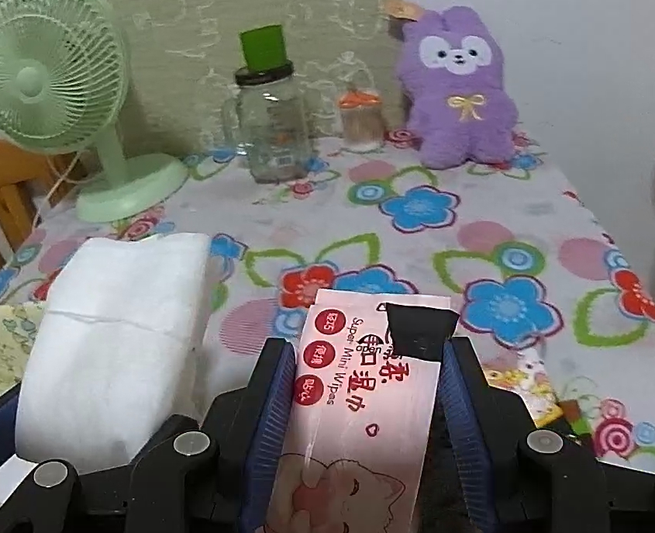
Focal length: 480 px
Prompt: Which one's nearer, the point at (415, 27) or the flowered tablecloth at (448, 228)?
Response: the flowered tablecloth at (448, 228)

Prompt: At what distance from the camera does the point at (578, 307) appear? Give it in centimetres.
Response: 33.4 cm

Prompt: Estimate the distance between the camera and the point at (8, 285). Give it in centimetres.
Response: 48.9 cm

Prompt: camera-to-point at (114, 286) minus camera-to-point at (573, 473)? Give it in centimetres.
Response: 8.2 cm

Prompt: Checking: how far is the point at (367, 503) from my camera right now? Give it in centimetres.
Response: 10.2 cm

Prompt: 4.9 cm: is the point at (408, 358) farther than that from the camera? True or false?
Response: true

